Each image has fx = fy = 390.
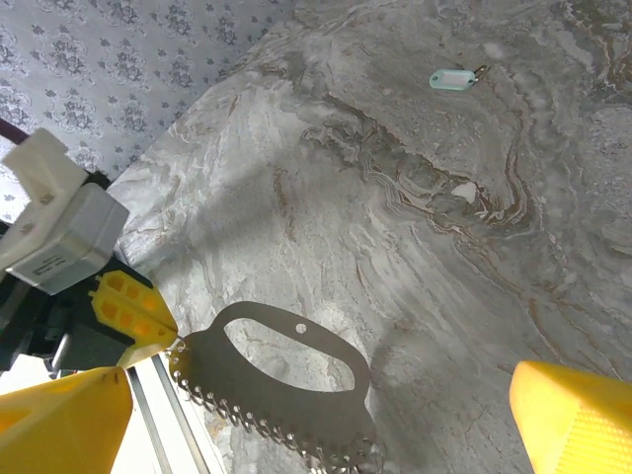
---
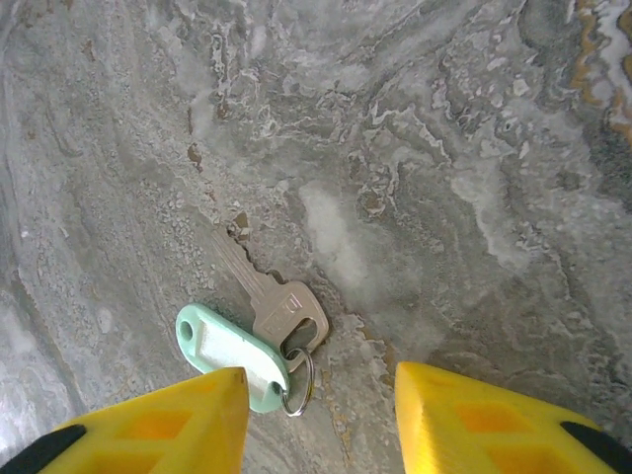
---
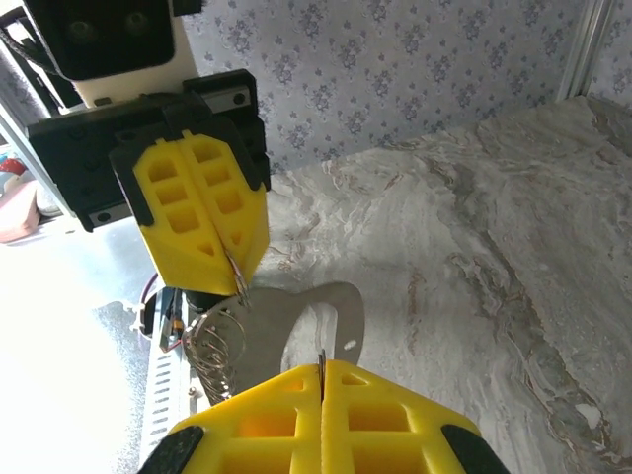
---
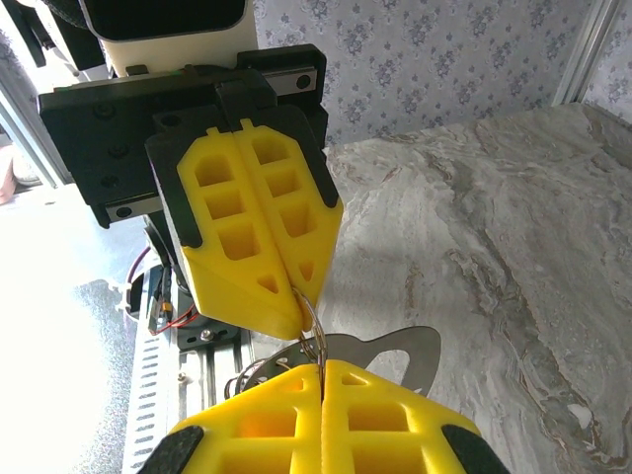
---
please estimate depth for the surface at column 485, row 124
~72.8 cm.
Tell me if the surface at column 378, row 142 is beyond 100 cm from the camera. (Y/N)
N.
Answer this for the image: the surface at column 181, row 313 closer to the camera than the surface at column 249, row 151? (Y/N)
N.
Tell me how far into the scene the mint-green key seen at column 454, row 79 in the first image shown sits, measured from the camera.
~39.4 cm.
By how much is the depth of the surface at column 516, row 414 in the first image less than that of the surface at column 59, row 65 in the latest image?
29.8 cm.
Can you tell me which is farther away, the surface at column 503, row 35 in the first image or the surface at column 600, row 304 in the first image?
The surface at column 503, row 35 in the first image.
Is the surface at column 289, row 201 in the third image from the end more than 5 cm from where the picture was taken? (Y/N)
Y.
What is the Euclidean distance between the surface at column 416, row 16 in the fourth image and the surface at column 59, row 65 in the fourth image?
~53.3 cm.
